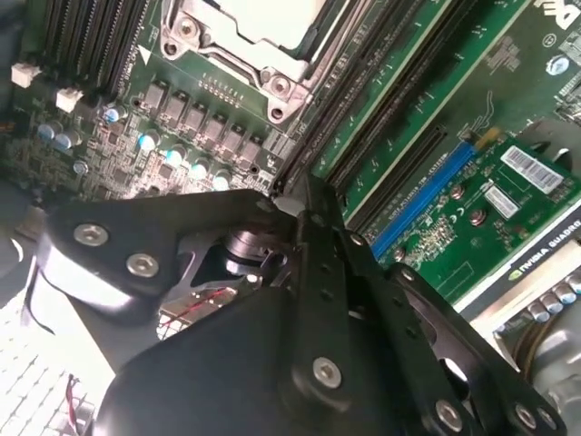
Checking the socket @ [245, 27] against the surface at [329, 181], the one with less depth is the socket @ [245, 27].
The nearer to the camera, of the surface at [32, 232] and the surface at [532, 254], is the surface at [532, 254].
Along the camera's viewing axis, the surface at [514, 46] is 15.2 centimeters out.
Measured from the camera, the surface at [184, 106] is 17.1 centimeters away.
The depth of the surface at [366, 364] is 7.9 centimeters.
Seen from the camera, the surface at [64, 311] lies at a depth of 7.1 centimeters.
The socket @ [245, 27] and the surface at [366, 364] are 13.7 centimeters apart.
